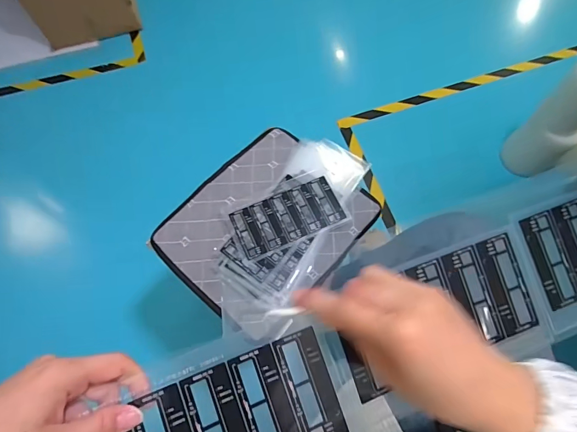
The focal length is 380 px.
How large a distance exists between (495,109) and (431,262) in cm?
99.4

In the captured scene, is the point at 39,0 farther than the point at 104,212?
No

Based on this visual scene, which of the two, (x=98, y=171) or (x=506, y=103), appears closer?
(x=506, y=103)

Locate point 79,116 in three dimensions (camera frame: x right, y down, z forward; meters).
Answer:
(-0.824, -0.392, 1.479)

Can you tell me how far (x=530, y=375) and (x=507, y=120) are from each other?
106.0 cm

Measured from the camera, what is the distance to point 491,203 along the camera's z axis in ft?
3.982

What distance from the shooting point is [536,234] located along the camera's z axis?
0.346 metres

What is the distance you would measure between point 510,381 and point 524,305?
0.458ft

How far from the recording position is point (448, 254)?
329 mm

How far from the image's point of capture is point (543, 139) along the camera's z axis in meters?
1.026

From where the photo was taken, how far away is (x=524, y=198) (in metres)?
1.132

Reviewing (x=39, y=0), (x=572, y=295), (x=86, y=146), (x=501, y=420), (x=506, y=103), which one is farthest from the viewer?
(x=86, y=146)

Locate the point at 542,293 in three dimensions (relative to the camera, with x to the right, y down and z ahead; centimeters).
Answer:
(23.0, 7.0, 34.1)

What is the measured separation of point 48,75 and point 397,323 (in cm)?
152.1

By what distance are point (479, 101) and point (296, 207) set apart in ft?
2.743

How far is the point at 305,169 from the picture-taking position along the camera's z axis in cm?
66.7

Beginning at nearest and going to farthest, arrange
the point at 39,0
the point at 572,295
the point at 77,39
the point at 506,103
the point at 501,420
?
the point at 501,420
the point at 572,295
the point at 506,103
the point at 39,0
the point at 77,39

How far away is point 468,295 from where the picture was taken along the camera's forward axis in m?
0.329

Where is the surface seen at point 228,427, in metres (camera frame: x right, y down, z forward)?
(-0.044, 0.155, 0.275)

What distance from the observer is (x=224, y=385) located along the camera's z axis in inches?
11.01

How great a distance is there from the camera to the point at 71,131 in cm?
153.1

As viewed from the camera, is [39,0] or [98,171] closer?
[39,0]

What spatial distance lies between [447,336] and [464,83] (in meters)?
1.356
